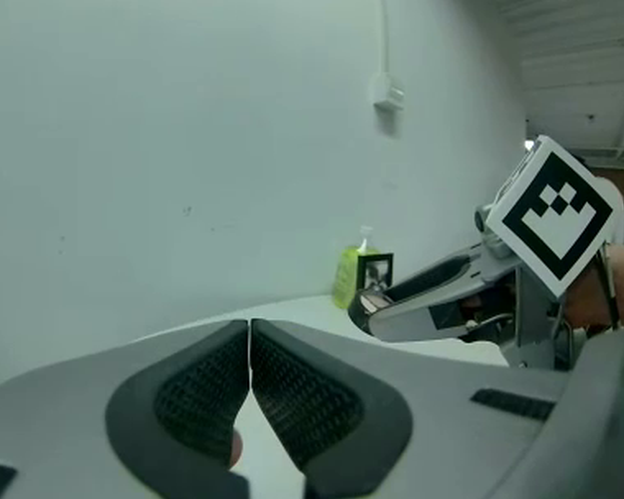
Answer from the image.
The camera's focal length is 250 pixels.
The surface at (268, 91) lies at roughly 48.3 cm from the camera.
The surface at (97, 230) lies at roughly 36.3 cm from the camera.
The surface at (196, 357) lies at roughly 7.7 cm from the camera.
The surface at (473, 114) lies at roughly 107.3 cm from the camera.
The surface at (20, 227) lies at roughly 26.8 cm from the camera.
